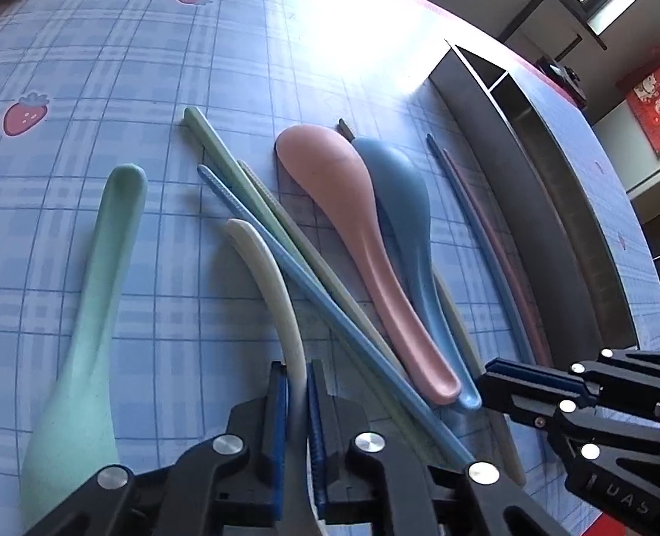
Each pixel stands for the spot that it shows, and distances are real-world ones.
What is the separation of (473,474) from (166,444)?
0.092 metres

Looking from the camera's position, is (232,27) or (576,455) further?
(232,27)

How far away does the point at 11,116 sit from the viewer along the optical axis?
11.4 centimetres

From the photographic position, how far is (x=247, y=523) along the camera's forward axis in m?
0.063

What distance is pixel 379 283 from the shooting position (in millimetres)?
155

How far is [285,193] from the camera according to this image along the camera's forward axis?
16.2 cm

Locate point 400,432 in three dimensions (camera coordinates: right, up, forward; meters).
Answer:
(0.030, -0.067, 0.139)

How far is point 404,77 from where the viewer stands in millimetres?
262

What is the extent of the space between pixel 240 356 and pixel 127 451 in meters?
0.053

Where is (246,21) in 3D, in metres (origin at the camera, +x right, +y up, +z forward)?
(-0.054, 0.175, 0.212)

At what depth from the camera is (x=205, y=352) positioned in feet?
0.392

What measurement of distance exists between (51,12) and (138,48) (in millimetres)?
90

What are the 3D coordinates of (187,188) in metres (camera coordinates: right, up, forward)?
(-0.058, 0.034, 0.141)

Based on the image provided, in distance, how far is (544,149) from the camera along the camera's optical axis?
0.899ft

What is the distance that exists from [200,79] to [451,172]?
0.160m

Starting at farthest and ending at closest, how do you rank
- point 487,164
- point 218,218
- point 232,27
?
point 487,164, point 232,27, point 218,218

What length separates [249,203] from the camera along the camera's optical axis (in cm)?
14.7

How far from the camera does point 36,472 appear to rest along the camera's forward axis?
66mm

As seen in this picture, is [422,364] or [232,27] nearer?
[422,364]

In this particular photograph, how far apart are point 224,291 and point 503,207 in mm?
202

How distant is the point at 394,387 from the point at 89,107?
0.186m

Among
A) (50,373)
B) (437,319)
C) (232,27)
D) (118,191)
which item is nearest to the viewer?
(50,373)
